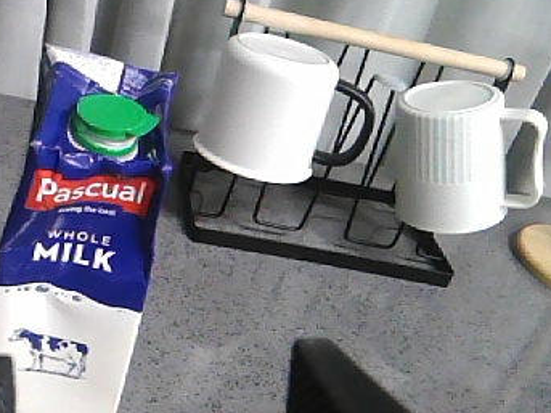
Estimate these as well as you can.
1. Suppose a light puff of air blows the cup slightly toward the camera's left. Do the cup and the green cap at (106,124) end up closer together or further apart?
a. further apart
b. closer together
b
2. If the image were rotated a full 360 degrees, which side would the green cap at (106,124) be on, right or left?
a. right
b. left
b
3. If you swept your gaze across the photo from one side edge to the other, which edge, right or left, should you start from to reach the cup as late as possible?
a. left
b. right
a
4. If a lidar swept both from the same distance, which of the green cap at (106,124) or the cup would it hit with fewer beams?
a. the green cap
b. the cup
a
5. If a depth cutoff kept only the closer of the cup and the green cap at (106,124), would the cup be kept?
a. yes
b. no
b
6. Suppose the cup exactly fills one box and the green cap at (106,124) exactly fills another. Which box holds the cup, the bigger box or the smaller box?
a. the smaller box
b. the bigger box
b
